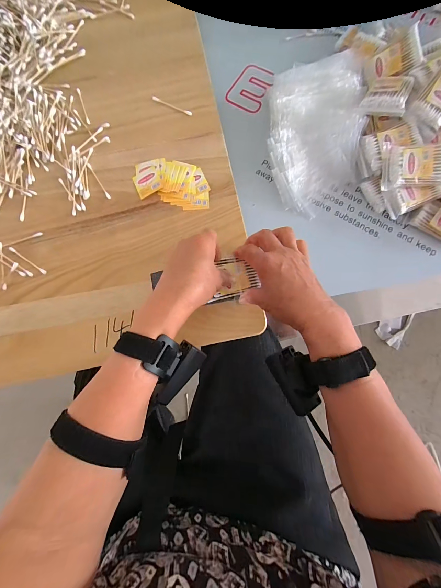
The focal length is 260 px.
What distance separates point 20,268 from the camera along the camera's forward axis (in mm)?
376

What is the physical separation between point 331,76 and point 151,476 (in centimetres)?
63.6

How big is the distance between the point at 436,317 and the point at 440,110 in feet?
2.272

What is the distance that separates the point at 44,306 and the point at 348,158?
50.8cm

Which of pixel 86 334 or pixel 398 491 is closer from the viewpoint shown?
pixel 398 491

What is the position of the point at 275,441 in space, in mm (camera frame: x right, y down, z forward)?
(68, 182, 323)

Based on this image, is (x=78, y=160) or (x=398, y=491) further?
(x=78, y=160)

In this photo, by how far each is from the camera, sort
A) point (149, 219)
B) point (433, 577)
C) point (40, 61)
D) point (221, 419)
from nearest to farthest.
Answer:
1. point (433, 577)
2. point (221, 419)
3. point (149, 219)
4. point (40, 61)

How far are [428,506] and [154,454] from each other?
0.959ft

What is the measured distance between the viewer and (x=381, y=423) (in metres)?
0.218

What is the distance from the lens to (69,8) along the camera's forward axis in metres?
0.452

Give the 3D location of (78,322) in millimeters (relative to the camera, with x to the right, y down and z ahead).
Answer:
(-197, 40, 362)

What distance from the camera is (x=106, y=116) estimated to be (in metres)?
0.419

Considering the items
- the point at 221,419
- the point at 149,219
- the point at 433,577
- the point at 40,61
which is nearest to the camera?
the point at 433,577

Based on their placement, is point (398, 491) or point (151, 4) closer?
point (398, 491)

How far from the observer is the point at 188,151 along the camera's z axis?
40.5cm

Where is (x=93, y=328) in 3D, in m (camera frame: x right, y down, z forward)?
(-0.174, 0.048, 0.360)

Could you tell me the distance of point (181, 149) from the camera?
407mm

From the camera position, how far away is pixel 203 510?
0.281m

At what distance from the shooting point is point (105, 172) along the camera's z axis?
1.327 ft

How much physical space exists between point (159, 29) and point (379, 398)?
0.635 m

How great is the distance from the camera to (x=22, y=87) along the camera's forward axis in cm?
42.3

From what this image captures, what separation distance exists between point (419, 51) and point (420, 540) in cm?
59.1
